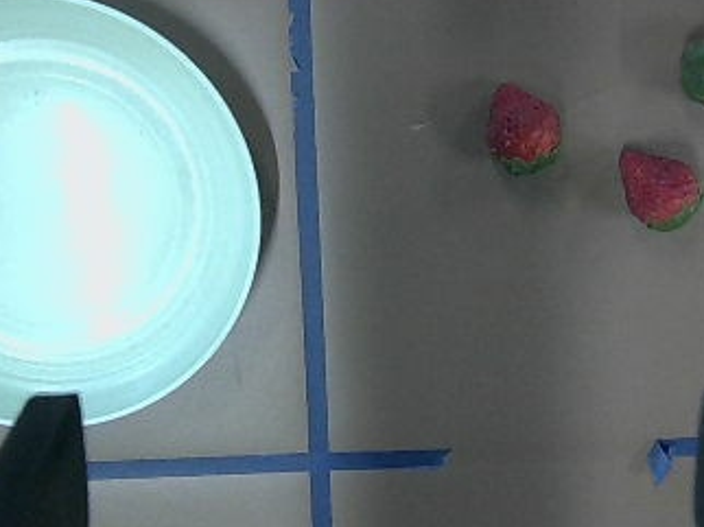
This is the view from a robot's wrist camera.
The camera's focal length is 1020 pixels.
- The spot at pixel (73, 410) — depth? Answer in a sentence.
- From the lens, the spot at pixel (73, 410) is about 0.141 meters away.
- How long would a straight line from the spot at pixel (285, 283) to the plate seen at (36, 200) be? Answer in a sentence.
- The actual distance between the spot at pixel (285, 283) and the plate seen at (36, 200) is close to 0.119 meters.
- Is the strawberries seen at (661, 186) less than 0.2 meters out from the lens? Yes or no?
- no
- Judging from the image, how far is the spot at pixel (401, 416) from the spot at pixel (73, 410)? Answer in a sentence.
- The spot at pixel (401, 416) and the spot at pixel (73, 410) sit about 0.368 meters from each other.
